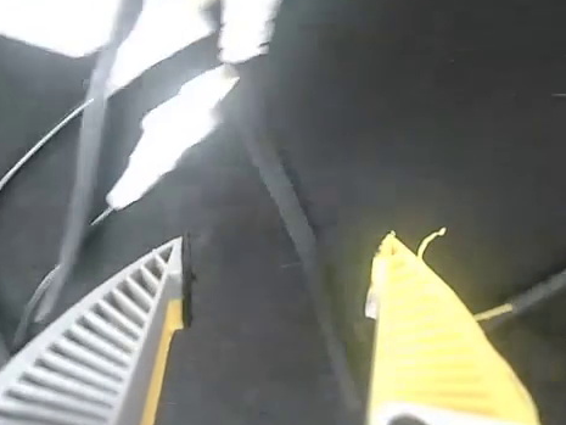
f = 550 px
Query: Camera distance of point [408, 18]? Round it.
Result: 16 cm
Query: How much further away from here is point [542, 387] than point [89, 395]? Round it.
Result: 11 cm
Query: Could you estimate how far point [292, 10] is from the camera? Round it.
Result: 16 cm
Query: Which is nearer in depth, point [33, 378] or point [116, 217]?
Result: point [33, 378]
